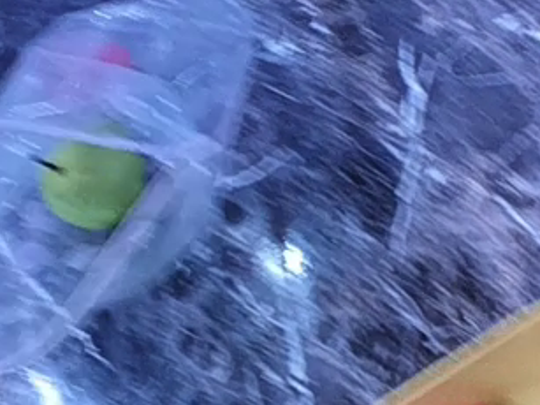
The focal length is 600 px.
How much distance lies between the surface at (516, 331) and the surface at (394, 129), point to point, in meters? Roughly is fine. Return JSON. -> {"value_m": 0.21}
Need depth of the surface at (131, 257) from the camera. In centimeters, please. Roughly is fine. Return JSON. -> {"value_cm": 20}
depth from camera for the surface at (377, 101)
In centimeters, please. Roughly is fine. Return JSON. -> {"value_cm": 40}
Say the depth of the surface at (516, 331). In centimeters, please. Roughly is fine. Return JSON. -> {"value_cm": 20}
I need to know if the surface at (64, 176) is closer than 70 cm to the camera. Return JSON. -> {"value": true}
